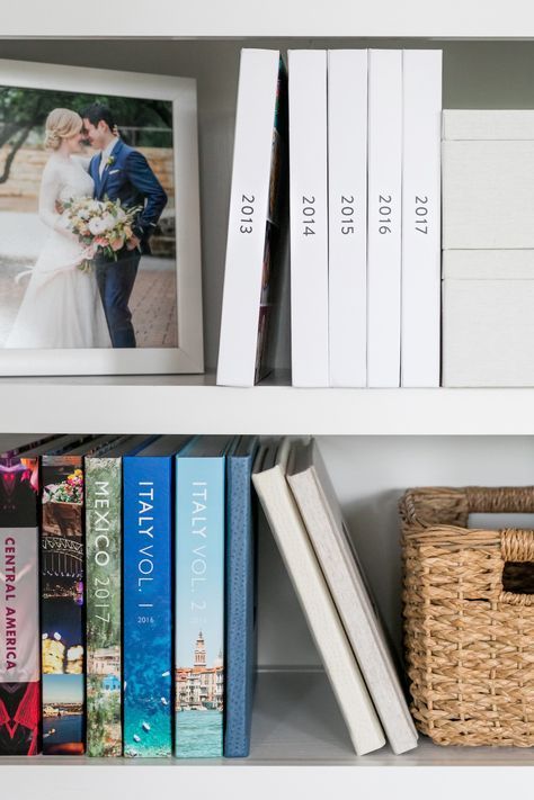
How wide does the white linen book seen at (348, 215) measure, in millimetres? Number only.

31

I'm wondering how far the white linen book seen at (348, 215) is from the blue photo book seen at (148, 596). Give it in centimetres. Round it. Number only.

37

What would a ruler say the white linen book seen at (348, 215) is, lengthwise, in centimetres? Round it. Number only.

28

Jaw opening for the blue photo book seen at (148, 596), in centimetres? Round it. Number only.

4

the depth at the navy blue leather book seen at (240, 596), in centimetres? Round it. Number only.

121

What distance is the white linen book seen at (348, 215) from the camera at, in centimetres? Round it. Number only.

118

